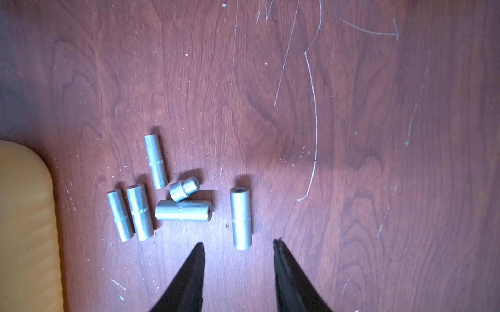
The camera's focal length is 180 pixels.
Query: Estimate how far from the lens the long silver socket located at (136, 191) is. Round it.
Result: Approximately 16 centimetres
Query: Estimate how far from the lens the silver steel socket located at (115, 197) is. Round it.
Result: Approximately 16 centimetres
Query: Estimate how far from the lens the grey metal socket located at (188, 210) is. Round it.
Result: Approximately 15 centimetres
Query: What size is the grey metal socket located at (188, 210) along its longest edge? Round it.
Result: Approximately 5 centimetres
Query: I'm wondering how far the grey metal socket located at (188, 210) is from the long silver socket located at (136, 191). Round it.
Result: Approximately 5 centimetres
